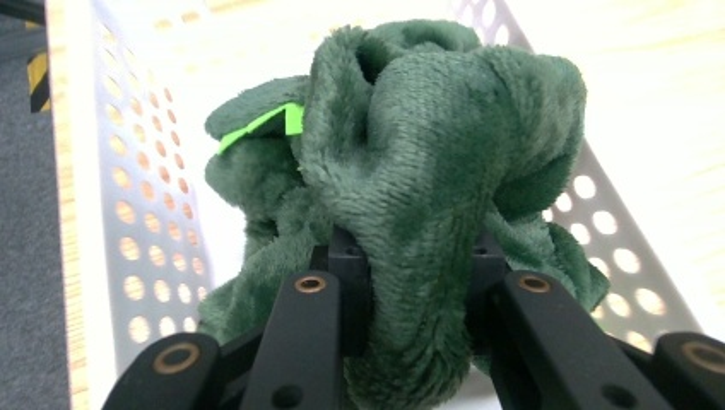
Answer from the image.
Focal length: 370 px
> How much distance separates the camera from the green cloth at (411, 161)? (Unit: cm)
Around 7.1 centimeters.
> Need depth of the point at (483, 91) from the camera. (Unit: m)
Around 0.071 meters.
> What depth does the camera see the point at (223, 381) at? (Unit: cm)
Around 6.2 centimeters.
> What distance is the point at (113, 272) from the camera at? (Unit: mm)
Around 117 millimeters.
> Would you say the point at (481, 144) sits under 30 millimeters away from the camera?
No.
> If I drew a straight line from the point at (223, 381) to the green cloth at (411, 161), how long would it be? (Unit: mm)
Around 51 millimeters.
